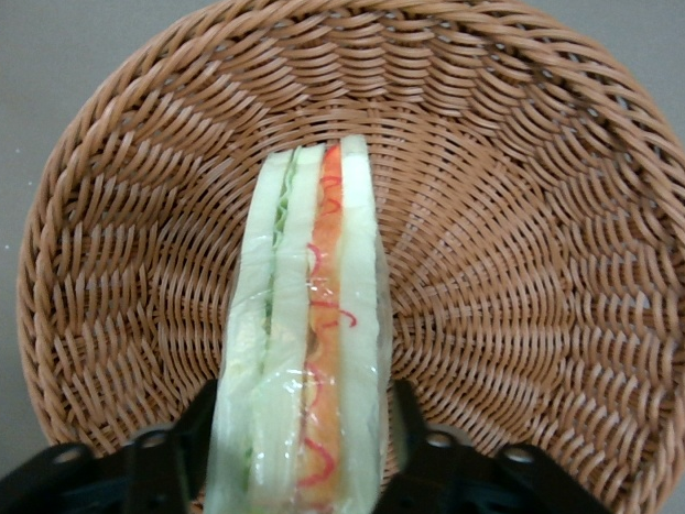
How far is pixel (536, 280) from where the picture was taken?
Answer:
20.7 cm
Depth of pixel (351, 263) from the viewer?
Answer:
14.6 cm
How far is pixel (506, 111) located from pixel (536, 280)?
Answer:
8.1 cm
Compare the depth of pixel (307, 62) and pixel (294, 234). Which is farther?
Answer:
pixel (307, 62)
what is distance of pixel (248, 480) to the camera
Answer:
11.2 cm
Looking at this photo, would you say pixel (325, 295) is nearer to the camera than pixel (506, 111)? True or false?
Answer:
true
